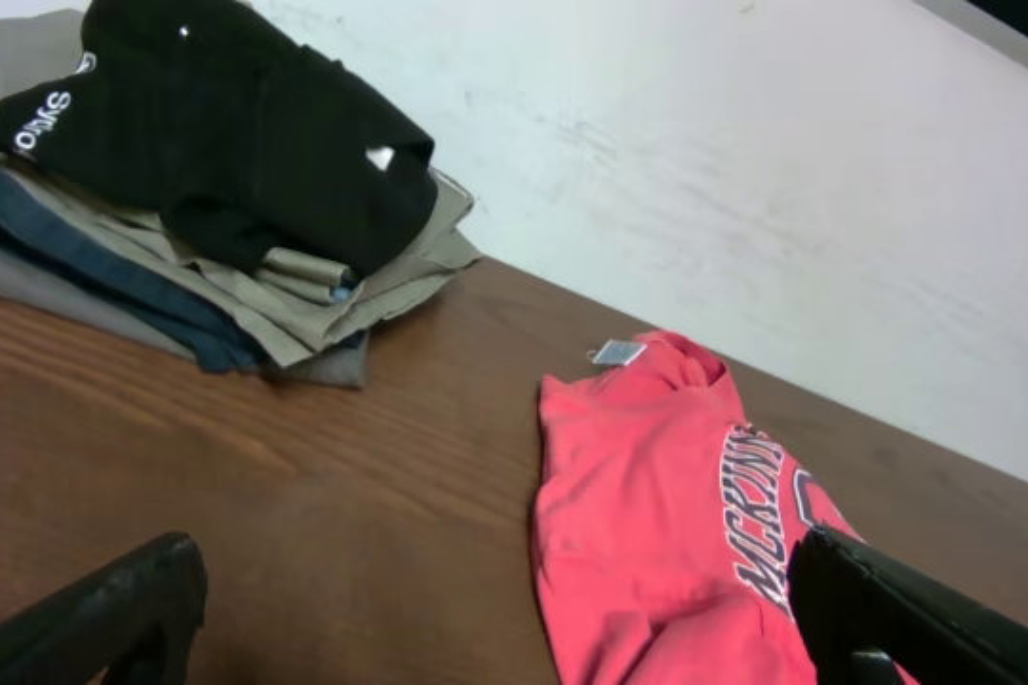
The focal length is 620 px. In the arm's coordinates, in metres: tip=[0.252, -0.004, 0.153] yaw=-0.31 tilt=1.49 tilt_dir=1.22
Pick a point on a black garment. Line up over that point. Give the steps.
Black garment: at (210, 124)
Going straight down, the gripper lands: below the image
Gap right in the image ≈ -0.143 m
Gap up in the image ≈ 0.277 m
Image right, in the arm's axes = (cos(yaw), sin(yaw)) = (cos(-0.31), sin(-0.31)) = (0.952, -0.305)
Image up, in the arm's axes = (-sin(yaw), cos(yaw)) = (0.305, 0.952)
Move = gap right × image right + gap up × image up = -0.143 × (0.952, -0.305) + 0.277 × (0.305, 0.952) = (-0.052, 0.307) m
Goal = tip + move = (0.252, -0.004) + (-0.052, 0.307) = (0.200, 0.303) m
Distance to move = √((-0.052)² + 0.307²) = 0.311 m
Already lined up (within 0.02 m)? 0.311 ≥ 0.02, so no
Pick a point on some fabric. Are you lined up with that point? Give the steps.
Fabric: at (678, 505)
Going straight down, the gripper lands: below the image
Gap right in the image ≈ 0.187 m
Gap up in the image ≈ 0.210 m
Image right, in the arm's axes = (cos(yaw), sin(yaw)) = (cos(-0.31), sin(-0.31)) = (0.952, -0.305)
Image up, in the arm's axes = (-sin(yaw), cos(yaw)) = (0.305, 0.952)
Move = gap right × image right + gap up × image up = 0.187 × (0.952, -0.305) + 0.210 × (0.305, 0.952) = (0.242, 0.143) m
Goal = tip + move = (0.252, -0.004) + (0.242, 0.143) = (0.494, 0.139) m
Distance to move = √(0.242² + 0.143²) = 0.281 m
Lined up (within 0.02 m)? 0.281 ≥ 0.02, so no
